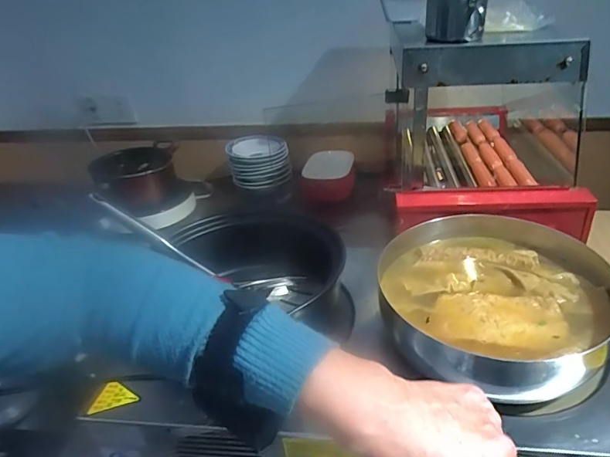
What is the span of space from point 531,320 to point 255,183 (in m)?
0.921

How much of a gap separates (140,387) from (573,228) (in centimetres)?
68.2

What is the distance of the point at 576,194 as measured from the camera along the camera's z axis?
69.5 cm

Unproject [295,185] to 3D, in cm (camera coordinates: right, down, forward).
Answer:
(-2.4, -12.2, 127.2)

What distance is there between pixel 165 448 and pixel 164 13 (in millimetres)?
732

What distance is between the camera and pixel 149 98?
4.288ft

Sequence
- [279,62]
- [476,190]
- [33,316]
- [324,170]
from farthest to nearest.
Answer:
[324,170], [279,62], [476,190], [33,316]

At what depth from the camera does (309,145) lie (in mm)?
1266

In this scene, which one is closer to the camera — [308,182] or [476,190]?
[476,190]

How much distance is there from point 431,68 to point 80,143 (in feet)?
3.867

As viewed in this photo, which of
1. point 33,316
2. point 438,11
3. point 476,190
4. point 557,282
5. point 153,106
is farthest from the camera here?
point 153,106

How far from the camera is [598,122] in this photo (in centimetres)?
108.9

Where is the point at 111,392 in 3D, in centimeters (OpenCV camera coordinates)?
(-23.6, 20.2, 57.2)

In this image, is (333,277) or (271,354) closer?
(271,354)

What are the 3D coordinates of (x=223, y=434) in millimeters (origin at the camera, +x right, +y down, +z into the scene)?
(-93, 237, 523)

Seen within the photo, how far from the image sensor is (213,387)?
319 mm

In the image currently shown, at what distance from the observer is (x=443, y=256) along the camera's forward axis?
0.651 meters

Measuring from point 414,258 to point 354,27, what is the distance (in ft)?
1.985

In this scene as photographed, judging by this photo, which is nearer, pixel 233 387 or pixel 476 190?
pixel 233 387

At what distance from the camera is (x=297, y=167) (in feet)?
4.145

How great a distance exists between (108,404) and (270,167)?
0.823 m

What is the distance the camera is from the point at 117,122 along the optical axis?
4.718 ft

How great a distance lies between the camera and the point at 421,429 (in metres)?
0.271
